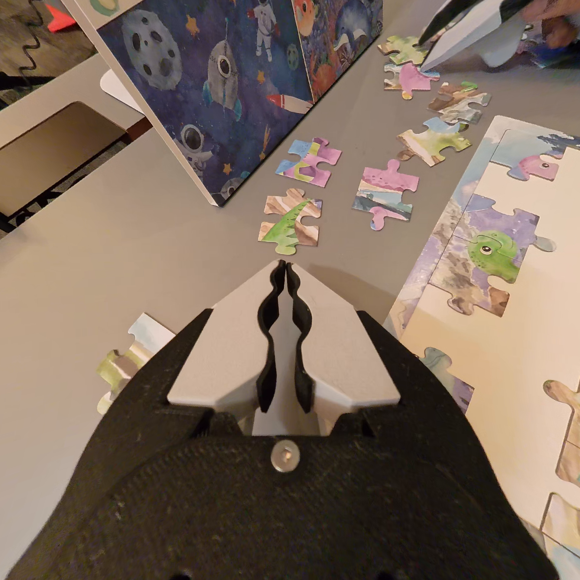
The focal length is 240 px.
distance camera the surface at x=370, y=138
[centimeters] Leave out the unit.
23
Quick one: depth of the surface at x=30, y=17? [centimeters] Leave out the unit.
194
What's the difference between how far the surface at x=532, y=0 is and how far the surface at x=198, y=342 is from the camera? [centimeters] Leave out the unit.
11
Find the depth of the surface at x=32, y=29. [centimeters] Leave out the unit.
186
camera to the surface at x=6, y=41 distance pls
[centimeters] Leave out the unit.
182
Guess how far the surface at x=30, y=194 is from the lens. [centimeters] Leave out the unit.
23
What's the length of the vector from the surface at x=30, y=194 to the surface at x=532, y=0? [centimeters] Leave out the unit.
46
